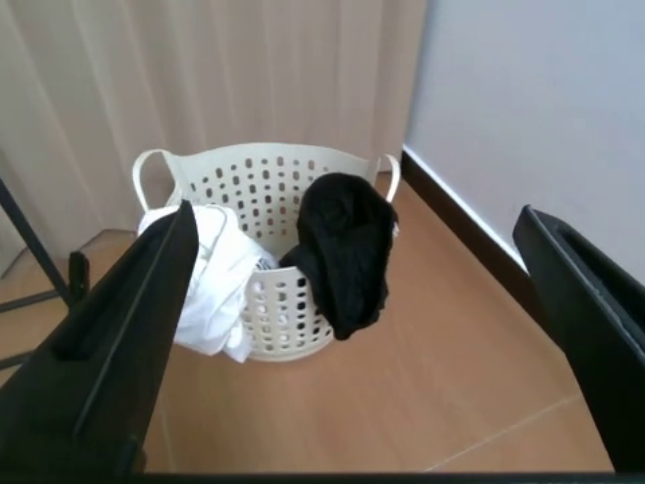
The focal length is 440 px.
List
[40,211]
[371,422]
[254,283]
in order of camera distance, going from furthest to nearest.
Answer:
[40,211], [371,422], [254,283]

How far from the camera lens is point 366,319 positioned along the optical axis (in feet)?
2.030

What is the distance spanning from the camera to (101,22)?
2.704 feet

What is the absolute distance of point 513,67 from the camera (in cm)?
88.4

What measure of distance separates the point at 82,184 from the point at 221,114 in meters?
0.388

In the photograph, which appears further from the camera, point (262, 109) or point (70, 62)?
point (262, 109)

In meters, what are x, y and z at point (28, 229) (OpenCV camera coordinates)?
(-0.544, -0.024, 0.810)

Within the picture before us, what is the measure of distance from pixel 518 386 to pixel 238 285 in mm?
635

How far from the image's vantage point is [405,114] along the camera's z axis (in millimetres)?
1240

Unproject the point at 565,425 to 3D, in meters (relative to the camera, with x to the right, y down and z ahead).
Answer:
(0.475, 0.359, 0.840)

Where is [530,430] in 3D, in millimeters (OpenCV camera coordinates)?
(403, 365, 833)

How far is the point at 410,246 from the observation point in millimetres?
1186

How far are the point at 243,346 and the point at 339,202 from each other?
30.9 centimetres

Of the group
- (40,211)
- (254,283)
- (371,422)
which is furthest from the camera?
(40,211)

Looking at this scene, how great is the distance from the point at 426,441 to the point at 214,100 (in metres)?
0.857

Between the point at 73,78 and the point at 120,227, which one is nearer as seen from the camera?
the point at 73,78

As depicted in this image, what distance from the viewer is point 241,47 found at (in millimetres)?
966

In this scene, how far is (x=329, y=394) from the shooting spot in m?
0.882

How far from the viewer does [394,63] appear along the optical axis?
1132 mm

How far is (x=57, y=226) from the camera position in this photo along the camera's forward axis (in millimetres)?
1054

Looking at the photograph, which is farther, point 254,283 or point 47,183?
point 47,183

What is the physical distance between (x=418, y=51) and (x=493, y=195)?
0.418 meters

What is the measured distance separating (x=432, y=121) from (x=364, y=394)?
0.733 metres
